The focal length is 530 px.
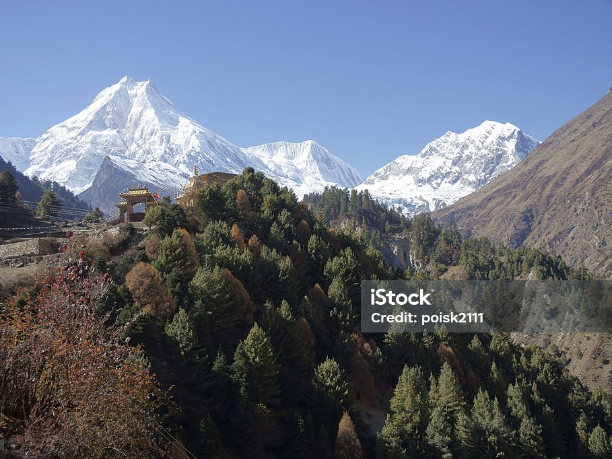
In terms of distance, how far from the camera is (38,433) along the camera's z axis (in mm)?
10923

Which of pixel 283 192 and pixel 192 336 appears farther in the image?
pixel 283 192

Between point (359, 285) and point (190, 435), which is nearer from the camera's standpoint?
point (190, 435)

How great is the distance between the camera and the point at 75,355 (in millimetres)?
12396

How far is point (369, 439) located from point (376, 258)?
30221 millimetres

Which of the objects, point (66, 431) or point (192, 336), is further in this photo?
point (192, 336)

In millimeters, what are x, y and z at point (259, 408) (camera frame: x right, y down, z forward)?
(-3103, 11956, 35059)

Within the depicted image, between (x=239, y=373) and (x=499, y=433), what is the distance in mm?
21041

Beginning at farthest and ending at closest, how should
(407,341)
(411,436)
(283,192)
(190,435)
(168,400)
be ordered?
(283,192), (407,341), (411,436), (190,435), (168,400)

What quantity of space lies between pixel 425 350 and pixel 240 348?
1969 cm

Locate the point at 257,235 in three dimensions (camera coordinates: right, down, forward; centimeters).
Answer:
(-527, 70, 5708)

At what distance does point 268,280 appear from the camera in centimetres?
4778

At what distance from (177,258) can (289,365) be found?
1236cm

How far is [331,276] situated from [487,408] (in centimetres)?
1884

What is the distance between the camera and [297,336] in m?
41.5

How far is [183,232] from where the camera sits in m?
46.2

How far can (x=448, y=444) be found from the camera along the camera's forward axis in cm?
3841

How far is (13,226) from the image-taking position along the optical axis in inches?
2240

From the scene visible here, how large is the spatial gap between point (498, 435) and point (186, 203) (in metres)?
37.2

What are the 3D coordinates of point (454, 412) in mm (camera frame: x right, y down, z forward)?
(11626, 14304, 41538)

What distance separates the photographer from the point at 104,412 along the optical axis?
39.2 ft

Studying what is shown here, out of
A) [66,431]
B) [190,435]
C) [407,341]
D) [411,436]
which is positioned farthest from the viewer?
[407,341]

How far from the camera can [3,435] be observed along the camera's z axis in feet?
36.3
